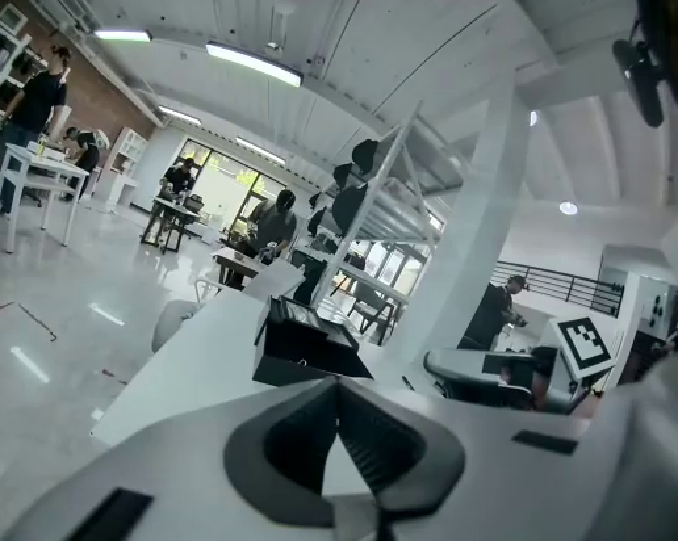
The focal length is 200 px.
The point at (172, 317) is how far from the camera? No need to be exact. Answer: 77 centimetres.
How far does the point at (213, 364) lie from the point of view of this shot? No need to be exact. Answer: 27 centimetres.
How far is the point at (447, 331) from where the picture was taken? No need to be exact. Answer: 83 centimetres.
Taking the point at (213, 340) as the reference, how far behind it is the point at (505, 209) in depth? No need to be exact. Answer: 51 centimetres.
How far back from the point at (368, 116) is the point at (294, 103) along the optical axis? No need to be exact. Answer: 32 centimetres.
